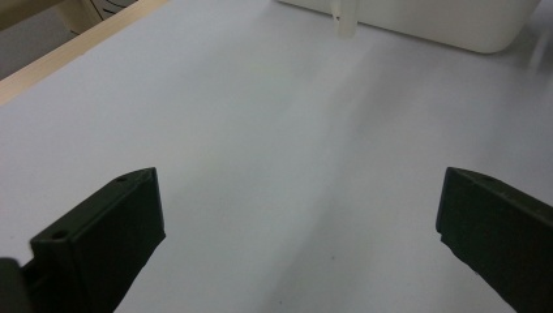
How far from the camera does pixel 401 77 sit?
256 mm

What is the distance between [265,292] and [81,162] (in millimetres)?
187

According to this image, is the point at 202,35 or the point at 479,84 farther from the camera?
the point at 202,35

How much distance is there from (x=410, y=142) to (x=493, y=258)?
5.93 inches

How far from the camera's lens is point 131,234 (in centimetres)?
7.4

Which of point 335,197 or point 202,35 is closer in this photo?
point 335,197

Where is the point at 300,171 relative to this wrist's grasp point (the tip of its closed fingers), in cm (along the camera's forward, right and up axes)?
(9.5, 0.8, -0.3)

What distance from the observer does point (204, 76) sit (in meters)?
0.29

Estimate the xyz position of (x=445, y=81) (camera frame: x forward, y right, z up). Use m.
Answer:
(0.247, 0.148, 0.066)

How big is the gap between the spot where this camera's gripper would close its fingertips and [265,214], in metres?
0.09

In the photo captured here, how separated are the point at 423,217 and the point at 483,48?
0.18 meters

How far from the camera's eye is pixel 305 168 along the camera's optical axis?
0.21 meters

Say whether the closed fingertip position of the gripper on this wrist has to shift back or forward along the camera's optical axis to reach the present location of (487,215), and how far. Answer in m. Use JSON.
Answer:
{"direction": "back", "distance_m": 0.037}

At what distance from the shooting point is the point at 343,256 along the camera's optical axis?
17.0 cm

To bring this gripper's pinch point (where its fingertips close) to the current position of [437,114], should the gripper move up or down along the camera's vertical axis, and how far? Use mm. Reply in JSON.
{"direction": "up", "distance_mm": 42}

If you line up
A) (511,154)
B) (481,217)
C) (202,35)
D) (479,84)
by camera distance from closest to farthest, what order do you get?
(481,217) → (511,154) → (479,84) → (202,35)

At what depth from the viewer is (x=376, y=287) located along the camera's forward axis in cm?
15.8

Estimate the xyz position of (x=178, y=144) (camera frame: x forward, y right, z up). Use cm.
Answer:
(23.6, -8.2, 1.1)

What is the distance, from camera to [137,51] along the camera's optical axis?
32.6cm

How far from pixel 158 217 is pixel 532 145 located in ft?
0.82

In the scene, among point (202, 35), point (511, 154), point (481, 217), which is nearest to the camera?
point (481, 217)

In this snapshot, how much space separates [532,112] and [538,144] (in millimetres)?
32

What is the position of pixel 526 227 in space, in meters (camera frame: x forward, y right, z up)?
(0.066, 0.058, -0.017)

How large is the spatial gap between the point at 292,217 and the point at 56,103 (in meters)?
0.27

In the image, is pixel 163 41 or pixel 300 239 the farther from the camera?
pixel 163 41

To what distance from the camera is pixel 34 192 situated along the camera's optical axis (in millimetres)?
220

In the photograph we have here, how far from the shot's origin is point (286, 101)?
0.832ft
